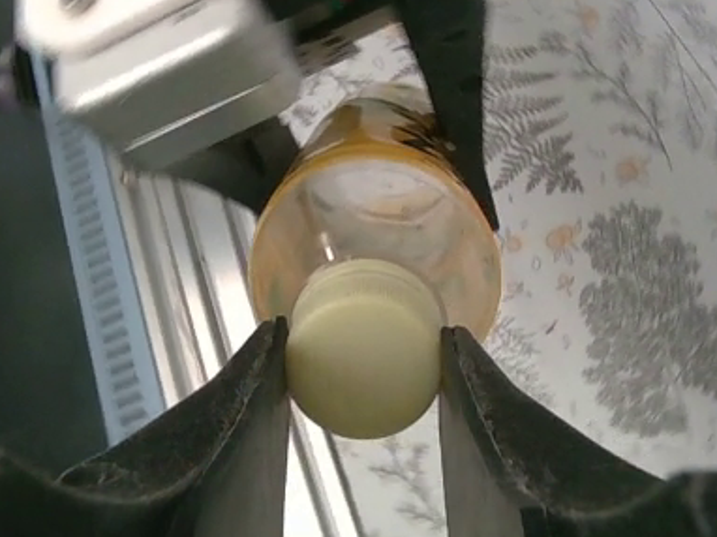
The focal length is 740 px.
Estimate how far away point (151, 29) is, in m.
0.132
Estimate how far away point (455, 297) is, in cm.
16.9
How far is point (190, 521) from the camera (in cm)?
5.3
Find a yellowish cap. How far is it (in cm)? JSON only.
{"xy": [363, 350], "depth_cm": 12.9}
